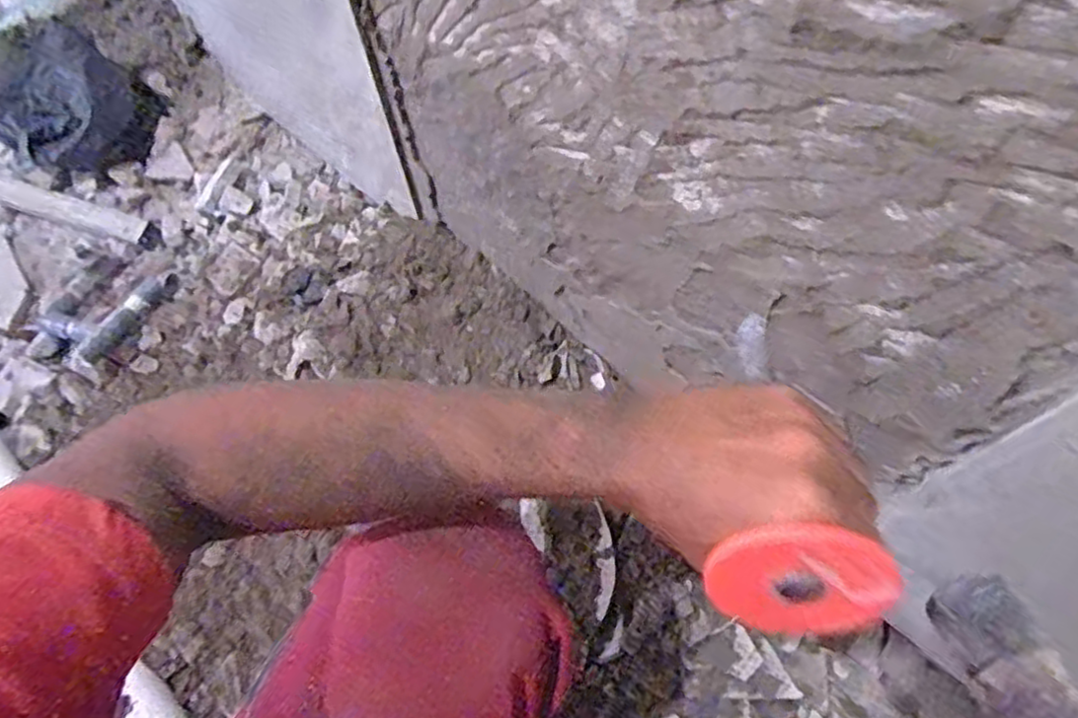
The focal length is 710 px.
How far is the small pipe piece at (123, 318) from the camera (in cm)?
90.9
